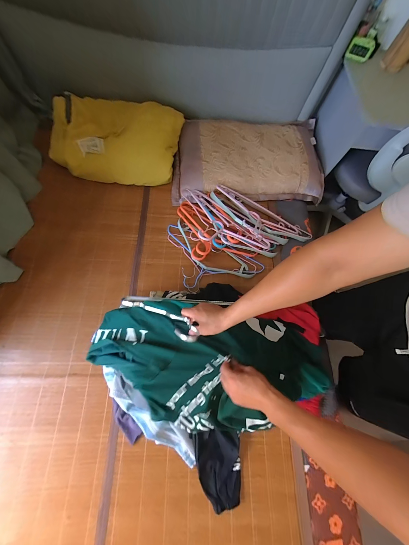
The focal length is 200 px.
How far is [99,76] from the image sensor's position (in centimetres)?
95.4

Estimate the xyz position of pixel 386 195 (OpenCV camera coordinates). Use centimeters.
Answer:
(86.4, -36.5, 94.2)

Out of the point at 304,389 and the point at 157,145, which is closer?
the point at 304,389

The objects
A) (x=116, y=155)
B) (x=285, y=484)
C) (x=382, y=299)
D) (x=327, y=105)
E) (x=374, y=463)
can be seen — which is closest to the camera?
(x=374, y=463)

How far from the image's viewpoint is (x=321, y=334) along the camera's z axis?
0.74 m

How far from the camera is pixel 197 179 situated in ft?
2.86

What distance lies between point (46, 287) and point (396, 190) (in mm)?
1520

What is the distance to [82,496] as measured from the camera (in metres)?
0.57

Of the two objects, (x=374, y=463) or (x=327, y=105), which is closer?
(x=374, y=463)

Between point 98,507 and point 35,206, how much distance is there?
1.05 metres

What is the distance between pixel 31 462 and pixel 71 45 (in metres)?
1.50

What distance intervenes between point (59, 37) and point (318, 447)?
1.47 meters

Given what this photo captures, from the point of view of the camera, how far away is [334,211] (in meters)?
1.37

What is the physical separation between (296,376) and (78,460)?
2.332ft

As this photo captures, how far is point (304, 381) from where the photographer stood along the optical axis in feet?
2.11

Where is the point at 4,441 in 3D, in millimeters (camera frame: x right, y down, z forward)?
(-599, 506, 595)

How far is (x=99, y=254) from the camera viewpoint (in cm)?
80.0

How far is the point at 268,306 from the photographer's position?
1.368 feet

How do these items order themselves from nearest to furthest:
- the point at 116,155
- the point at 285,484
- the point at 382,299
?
the point at 382,299 < the point at 285,484 < the point at 116,155

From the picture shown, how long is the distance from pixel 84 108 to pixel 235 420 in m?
1.24

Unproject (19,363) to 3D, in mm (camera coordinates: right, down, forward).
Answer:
(-619, 305, 664)

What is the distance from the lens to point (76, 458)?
0.59 meters
